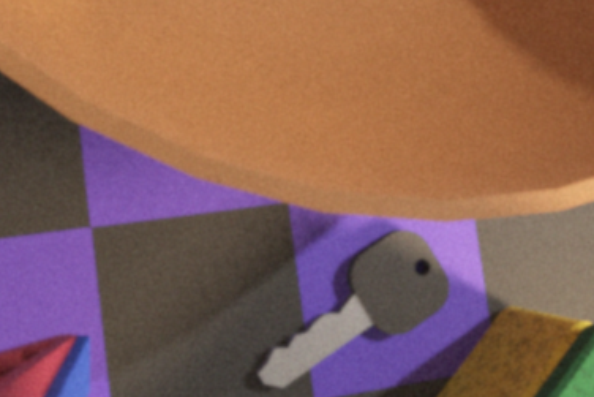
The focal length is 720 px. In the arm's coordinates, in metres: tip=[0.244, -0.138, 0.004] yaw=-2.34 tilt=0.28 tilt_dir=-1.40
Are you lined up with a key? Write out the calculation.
Key: pixel (368, 302)
Spot straight below the gripper: (316, 327)
Error right in the image ≈ 0.011 m
Error up in the image ≈ 0.005 m
Image right, in the arm's axes = (cos(yaw), sin(yaw)) = (cos(-2.34), sin(-2.34)) = (-0.696, -0.718)
Image up, in the arm's axes = (-sin(yaw), cos(yaw)) = (0.718, -0.696)
Move = error right · image right + error up · image up = 0.011 · (-0.696, -0.718) + 0.005 · (0.718, -0.696) = (-0.004, -0.011) m
New position = tip + move = (0.244, -0.138) + (-0.004, -0.011) = (0.240, -0.149) m
Length of the move = √((-0.004)² + (-0.011)²) = 0.012 m
Lined up (within 0.02 m)? 0.012 < 0.02, so yes
